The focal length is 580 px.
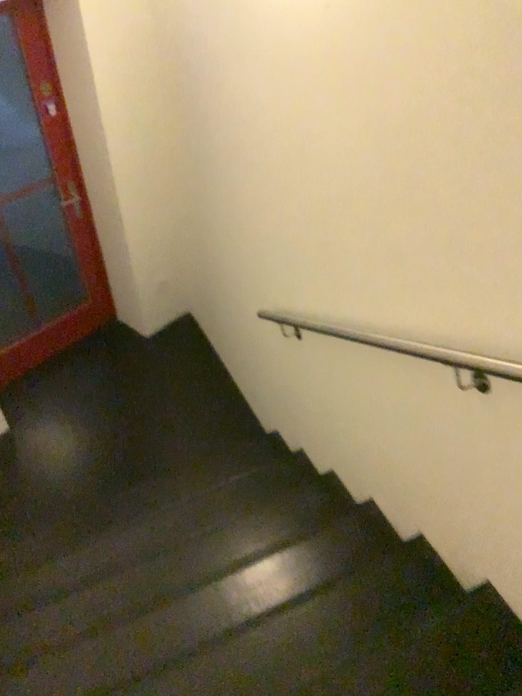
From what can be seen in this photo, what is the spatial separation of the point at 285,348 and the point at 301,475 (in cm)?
62

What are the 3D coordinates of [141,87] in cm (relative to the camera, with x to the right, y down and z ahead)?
(-61, -130, 300)

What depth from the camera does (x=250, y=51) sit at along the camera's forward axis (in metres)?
2.08

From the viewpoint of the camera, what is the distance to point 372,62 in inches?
57.3

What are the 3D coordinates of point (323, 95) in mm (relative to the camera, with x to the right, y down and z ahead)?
(186, -719, 1709)

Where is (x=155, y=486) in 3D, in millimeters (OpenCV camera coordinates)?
(-537, 748, 2990)

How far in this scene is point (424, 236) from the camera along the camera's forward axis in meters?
1.48

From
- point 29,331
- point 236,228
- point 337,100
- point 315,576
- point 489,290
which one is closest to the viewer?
point 489,290

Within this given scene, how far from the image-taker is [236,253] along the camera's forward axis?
114 inches

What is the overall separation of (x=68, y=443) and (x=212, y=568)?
1530mm

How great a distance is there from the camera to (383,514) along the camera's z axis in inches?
87.9

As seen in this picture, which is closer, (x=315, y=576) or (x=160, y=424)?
(x=315, y=576)

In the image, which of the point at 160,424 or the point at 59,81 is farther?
the point at 160,424

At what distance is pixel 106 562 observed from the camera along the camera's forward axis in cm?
240

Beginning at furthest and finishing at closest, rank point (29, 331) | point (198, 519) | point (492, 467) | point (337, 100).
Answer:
point (29, 331)
point (198, 519)
point (337, 100)
point (492, 467)

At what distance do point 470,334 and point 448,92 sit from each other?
22.0 inches

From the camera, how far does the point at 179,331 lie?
13.3ft

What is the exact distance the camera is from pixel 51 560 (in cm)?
252

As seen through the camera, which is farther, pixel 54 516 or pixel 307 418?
pixel 54 516

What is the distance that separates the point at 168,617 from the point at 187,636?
118 mm

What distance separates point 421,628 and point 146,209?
2616 mm

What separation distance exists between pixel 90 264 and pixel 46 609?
2162 millimetres

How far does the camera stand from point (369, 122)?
1.54 metres
